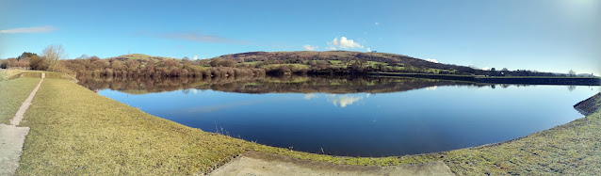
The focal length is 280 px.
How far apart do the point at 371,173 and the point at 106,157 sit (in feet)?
28.1

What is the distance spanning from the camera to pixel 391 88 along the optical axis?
58969 mm

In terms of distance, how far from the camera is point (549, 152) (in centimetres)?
1069

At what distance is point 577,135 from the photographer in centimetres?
1318

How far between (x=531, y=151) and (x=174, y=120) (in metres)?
22.2

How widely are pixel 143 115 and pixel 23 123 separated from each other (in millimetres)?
6257

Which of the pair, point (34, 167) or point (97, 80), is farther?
point (97, 80)

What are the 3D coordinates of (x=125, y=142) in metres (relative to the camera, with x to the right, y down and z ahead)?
(-6.68, 2.09, 10.62)

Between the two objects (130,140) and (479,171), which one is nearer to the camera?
(479,171)

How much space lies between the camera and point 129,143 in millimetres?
10555

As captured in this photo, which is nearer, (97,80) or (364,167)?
(364,167)

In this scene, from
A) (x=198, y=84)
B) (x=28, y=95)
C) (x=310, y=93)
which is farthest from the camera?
(x=198, y=84)

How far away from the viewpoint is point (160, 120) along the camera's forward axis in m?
17.0

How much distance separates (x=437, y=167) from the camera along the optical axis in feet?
31.9

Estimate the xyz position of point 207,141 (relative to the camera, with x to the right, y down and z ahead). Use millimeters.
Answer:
(-4146, 2399, 12414)

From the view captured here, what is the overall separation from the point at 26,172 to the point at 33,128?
6.00 m

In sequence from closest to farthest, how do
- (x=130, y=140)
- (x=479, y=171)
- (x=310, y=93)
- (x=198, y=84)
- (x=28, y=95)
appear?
1. (x=479, y=171)
2. (x=130, y=140)
3. (x=28, y=95)
4. (x=310, y=93)
5. (x=198, y=84)

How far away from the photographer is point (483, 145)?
14258mm

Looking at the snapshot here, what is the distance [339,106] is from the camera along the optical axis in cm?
2962

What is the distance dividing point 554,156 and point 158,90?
2026 inches

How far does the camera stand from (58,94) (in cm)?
2398

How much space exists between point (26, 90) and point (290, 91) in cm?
3239

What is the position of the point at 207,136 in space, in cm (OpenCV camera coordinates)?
(-455, 240, 1362)
